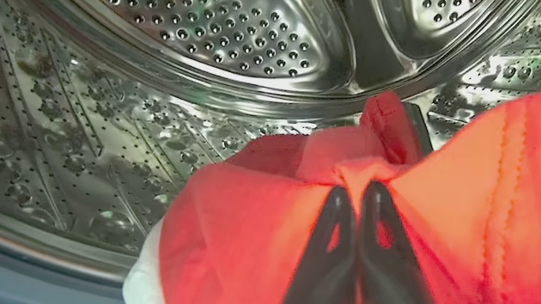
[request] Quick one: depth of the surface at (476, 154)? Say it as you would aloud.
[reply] nine centimetres
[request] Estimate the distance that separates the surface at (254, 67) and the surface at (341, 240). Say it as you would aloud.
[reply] thirty-six centimetres
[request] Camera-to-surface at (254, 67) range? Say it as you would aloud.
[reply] forty-three centimetres
